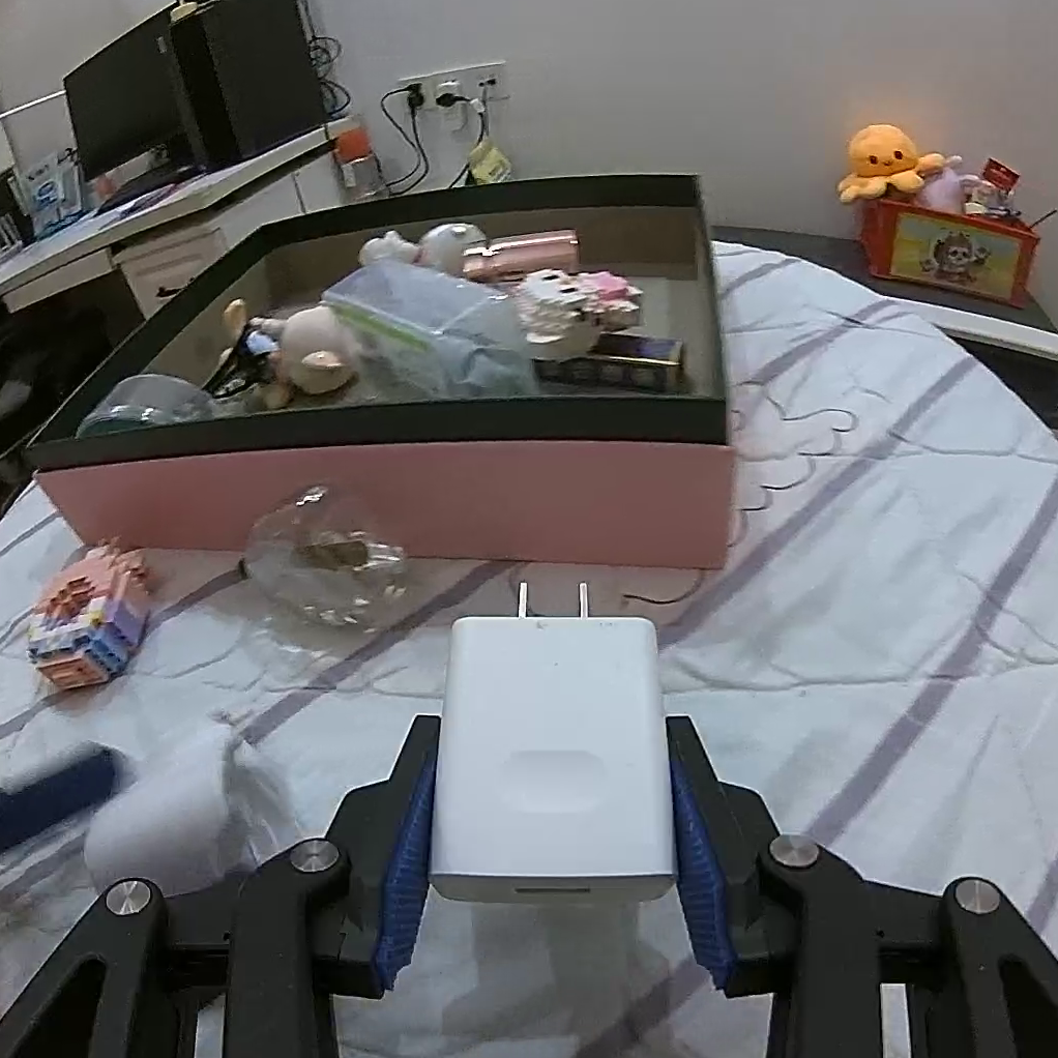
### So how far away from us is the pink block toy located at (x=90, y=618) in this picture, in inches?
7.0 inches

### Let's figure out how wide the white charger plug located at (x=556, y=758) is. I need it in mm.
38 millimetres

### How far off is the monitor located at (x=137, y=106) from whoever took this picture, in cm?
99.2 centimetres

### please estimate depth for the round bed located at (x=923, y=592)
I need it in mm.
169 millimetres

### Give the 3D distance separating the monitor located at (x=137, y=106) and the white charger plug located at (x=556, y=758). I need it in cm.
179.5 centimetres

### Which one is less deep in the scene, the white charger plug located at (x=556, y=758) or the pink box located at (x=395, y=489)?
The white charger plug

